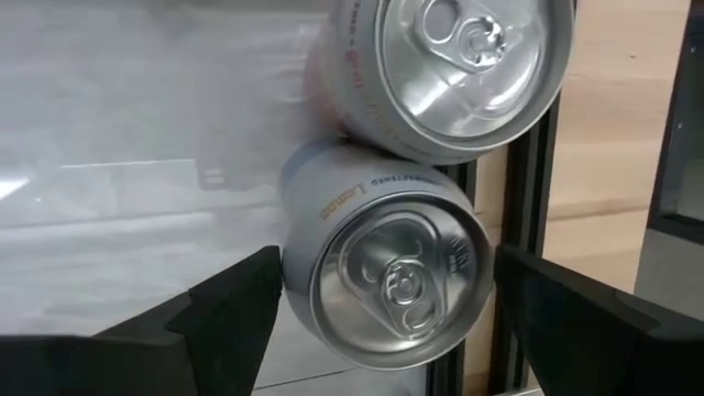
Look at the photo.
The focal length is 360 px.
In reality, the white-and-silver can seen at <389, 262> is 6.2 cm wide.
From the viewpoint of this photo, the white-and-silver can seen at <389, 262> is 9.8 cm away.
